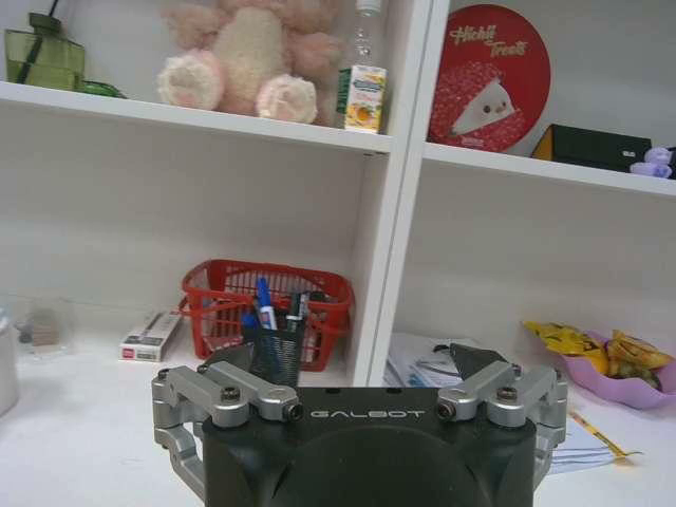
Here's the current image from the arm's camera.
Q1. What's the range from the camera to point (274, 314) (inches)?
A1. 21.7

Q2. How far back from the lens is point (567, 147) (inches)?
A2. 24.5

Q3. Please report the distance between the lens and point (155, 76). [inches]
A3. 26.2

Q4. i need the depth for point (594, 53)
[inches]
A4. 26.8

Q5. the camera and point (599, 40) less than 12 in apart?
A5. no

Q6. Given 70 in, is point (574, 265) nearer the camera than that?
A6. yes

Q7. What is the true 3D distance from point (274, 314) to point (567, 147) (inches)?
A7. 19.9

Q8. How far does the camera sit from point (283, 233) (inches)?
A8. 28.9

